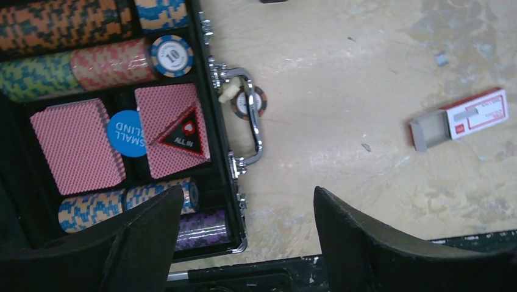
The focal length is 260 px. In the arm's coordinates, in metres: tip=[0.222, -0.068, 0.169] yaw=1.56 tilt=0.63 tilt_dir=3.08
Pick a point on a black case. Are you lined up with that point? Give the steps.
Black case: at (27, 179)
Spot straight below the gripper: (249, 139)
Offset right in the image ≈ -0.230 m
Offset up in the image ≈ -0.036 m
Image right, in the arm's axes = (cos(yaw), sin(yaw)) = (cos(1.56), sin(1.56)) = (0.011, 1.000)
Image up, in the arm's axes = (-sin(yaw), cos(yaw)) = (-1.000, 0.011)
Move = offset right * image right + offset up * image up = -0.230 * (0.011, 1.000) + (-0.036) * (-1.000, 0.011) = (0.033, -0.230) m
Target = tip + move = (0.222, -0.068) + (0.033, -0.230) = (0.255, -0.298) m
Distance to move = sqrt(0.033^2 + (-0.230)^2) = 0.232 m
Lined up (within 0.02 m)? 0.232 >= 0.02, so no
